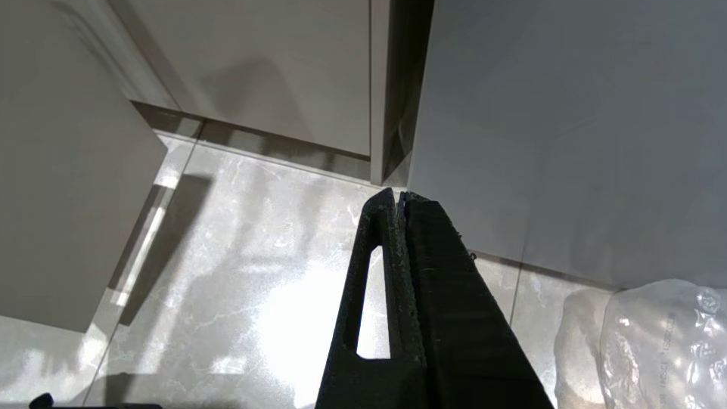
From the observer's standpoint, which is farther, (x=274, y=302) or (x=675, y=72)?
(x=274, y=302)

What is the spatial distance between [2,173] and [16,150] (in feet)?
0.10

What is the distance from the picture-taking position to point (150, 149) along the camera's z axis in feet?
2.54

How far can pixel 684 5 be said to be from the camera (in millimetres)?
326

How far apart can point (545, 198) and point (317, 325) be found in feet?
1.35

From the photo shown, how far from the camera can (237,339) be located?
2.577 feet

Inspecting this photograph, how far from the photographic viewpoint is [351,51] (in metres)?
0.56

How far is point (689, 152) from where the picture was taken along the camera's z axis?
0.44 meters

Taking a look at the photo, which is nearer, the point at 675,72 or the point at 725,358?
the point at 675,72

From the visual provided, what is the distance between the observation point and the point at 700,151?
437 millimetres

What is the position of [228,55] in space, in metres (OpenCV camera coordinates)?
(-0.176, -0.194, 0.642)

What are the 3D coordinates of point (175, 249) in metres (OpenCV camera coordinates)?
(-0.324, 0.077, 0.836)

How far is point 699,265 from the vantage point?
60.7 cm

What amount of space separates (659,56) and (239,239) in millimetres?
659

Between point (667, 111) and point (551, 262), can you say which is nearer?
point (667, 111)

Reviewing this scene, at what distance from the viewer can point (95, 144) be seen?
0.66 metres

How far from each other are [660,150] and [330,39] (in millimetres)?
356
